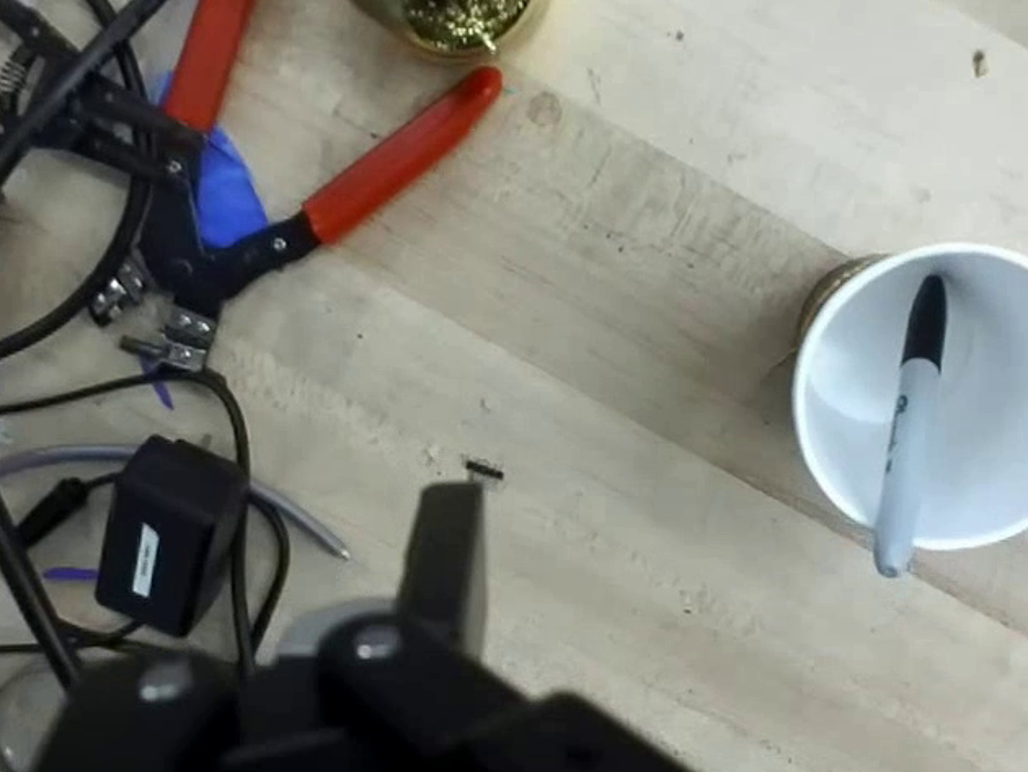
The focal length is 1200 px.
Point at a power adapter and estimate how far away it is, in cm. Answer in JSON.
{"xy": [177, 508], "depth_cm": 41.8}
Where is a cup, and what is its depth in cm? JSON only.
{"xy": [1017, 423], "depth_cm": 37.9}
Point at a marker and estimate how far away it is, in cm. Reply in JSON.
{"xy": [901, 500], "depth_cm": 33.9}
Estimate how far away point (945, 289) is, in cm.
41.3
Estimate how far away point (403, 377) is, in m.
0.456
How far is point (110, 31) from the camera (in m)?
0.411
